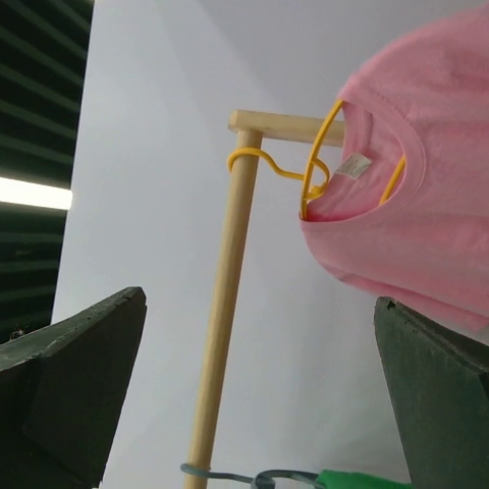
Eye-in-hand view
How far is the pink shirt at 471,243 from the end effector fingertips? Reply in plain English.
The straight-line distance between the gripper tips and the pink shirt at 471,243 is 0.383 m.
